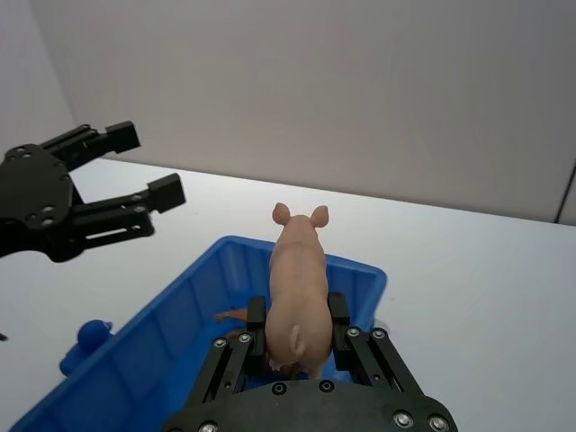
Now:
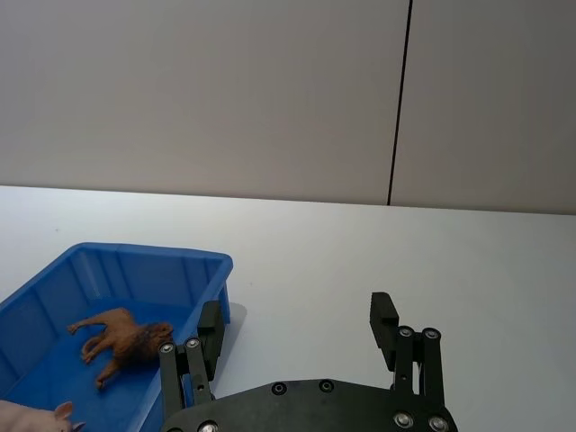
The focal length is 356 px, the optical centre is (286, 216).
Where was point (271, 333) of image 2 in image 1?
[420, 362]
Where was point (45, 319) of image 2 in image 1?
[195, 307]
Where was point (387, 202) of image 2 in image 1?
[555, 219]
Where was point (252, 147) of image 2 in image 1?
[395, 144]
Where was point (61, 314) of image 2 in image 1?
[207, 303]
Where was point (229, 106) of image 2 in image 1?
[375, 99]
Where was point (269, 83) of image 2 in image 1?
[427, 73]
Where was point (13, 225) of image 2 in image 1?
hidden
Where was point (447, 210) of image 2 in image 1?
out of view
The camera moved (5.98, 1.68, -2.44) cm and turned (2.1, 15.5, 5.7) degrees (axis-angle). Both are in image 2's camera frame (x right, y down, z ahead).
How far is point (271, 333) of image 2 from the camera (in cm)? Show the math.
Same point in image 1: (420, 362)
Lens distortion: small
With the camera's turn undone = (420, 362) rotated by (-2.1, -15.5, -5.7) degrees = (333, 359)
Disparity in x = 333 − 271 = 62 px
Pixels from centre = 333 − 286 = 47 px
Depth = (focal length × move right − pixels from centre × move ahead) / disparity = (356 × 5.98 − 47 × (-2.44)) / 62 = (2128.88 − (-114.68)) / 62 = 2243.56 / 62 = 36.2 cm
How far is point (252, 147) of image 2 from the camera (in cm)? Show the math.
Same point in image 1: (395, 144)
Lens distortion: small
With the camera's turn undone = (395, 144) rotated by (-2.1, -15.5, -5.7) degrees = (289, 155)
Disparity in x = 289 − 252 = 37 px
Pixels from centre = 289 − 286 = 3 px
Depth = (focal length × move right − pixels from centre × move ahead) / disparity = (356 × 5.98 − 3 × (-2.44)) / 37 = (2128.88 − (-7.32)) / 37 = 2136.2 / 37 = 57.7 cm
